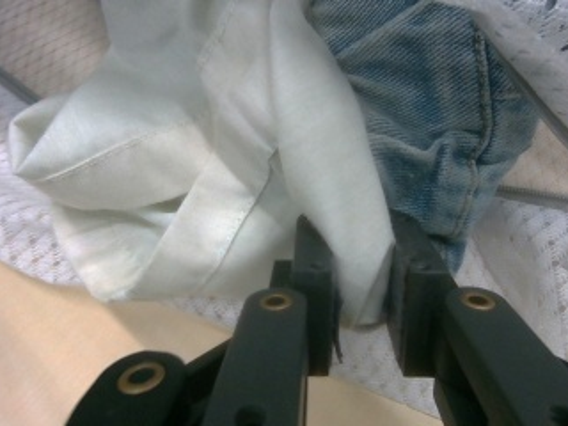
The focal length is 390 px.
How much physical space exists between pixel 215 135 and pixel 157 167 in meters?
0.016

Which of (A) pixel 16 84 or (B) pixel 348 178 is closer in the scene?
(B) pixel 348 178

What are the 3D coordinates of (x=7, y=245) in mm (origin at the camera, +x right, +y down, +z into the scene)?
(-106, 13, 157)

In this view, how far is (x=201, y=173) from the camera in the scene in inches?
3.69

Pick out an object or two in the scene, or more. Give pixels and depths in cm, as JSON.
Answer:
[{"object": "white garment", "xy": [208, 160], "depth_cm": 9.4}]

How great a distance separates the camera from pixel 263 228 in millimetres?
93

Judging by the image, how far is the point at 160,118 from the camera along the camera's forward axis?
0.302ft

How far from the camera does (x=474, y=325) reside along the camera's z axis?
0.059m

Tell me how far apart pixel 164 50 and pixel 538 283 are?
11.4cm

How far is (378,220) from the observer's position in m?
0.083

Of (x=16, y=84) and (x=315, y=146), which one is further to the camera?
(x=16, y=84)

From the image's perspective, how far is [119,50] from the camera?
0.099 metres

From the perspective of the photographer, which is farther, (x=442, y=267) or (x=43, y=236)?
(x=43, y=236)

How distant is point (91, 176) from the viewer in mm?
92

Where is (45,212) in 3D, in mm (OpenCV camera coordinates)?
(-92, 0, 157)

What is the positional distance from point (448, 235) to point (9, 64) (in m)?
0.192

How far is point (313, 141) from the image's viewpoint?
81mm

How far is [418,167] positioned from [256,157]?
0.130ft
